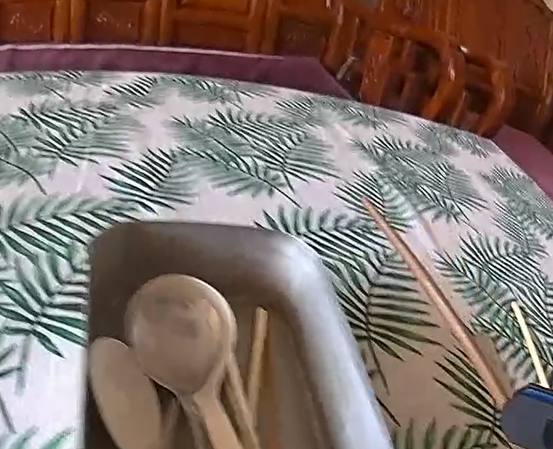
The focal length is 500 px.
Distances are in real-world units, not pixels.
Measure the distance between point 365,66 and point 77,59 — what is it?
633mm

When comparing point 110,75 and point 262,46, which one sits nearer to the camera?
point 110,75

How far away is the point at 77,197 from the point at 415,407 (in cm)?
27.6

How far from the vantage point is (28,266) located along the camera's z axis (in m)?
0.28

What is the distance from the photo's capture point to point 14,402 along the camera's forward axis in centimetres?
19.9

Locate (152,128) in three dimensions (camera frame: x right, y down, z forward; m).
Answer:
(-0.118, -0.098, 0.476)

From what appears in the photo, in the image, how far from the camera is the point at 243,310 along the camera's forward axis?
0.29m

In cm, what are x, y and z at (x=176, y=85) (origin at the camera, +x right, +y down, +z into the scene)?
(-11.6, -17.9, 60.0)

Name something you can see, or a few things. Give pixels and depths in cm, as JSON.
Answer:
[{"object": "purple cushion", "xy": [8, 59], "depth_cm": 93.1}, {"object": "grey tray", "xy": [362, 421], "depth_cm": 19.8}]

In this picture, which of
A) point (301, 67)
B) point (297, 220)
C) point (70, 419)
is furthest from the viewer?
point (301, 67)

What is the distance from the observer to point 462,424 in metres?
0.27

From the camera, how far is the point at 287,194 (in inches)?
16.80

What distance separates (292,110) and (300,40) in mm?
752

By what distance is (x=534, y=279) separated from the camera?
45.1 centimetres

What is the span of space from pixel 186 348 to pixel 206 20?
1129 millimetres

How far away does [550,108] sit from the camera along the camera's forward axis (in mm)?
1478

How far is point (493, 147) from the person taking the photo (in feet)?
2.59

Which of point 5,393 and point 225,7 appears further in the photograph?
point 225,7
